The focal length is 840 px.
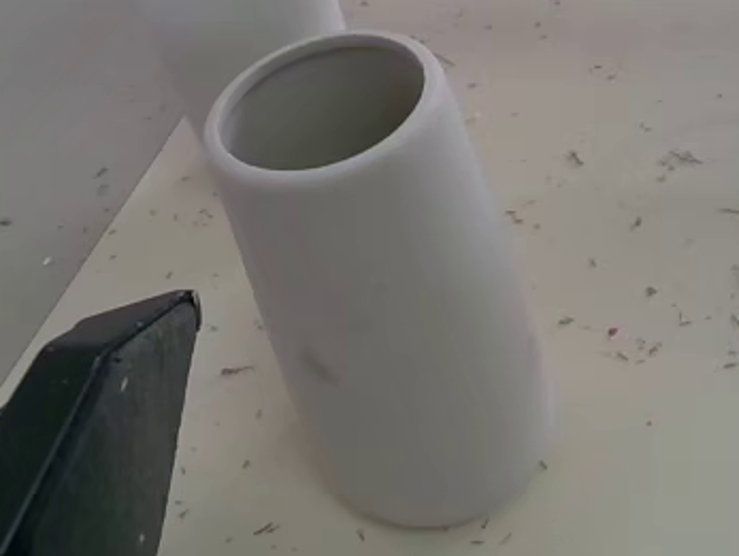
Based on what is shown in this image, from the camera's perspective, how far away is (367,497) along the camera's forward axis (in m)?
0.248

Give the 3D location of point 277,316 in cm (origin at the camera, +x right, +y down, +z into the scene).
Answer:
(-2.2, 0.9, 20.2)

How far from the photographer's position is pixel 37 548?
62 millimetres

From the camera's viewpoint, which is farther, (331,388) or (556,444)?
(556,444)

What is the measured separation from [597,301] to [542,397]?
61 millimetres

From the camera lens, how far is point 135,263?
1.232ft

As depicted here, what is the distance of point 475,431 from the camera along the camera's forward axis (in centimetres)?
22.7

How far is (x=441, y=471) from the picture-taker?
0.765 ft

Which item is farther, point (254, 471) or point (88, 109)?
point (88, 109)

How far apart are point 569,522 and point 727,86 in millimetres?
212

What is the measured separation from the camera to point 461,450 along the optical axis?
22.9cm

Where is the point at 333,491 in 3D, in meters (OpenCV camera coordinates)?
(-0.012, 0.070, 0.276)

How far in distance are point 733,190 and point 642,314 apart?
0.069 meters

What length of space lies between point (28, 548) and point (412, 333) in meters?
0.139

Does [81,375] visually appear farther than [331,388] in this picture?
No

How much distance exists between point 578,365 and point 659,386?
0.089 feet

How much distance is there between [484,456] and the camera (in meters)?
0.235

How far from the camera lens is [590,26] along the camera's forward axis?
1.340 ft

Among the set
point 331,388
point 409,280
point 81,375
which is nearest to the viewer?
point 81,375

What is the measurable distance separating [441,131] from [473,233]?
1.18 inches

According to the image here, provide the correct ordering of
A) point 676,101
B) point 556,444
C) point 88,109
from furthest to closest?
point 88,109, point 676,101, point 556,444

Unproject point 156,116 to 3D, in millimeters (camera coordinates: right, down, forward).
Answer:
(-113, -86, 449)

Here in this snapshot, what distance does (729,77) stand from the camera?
1.183 ft
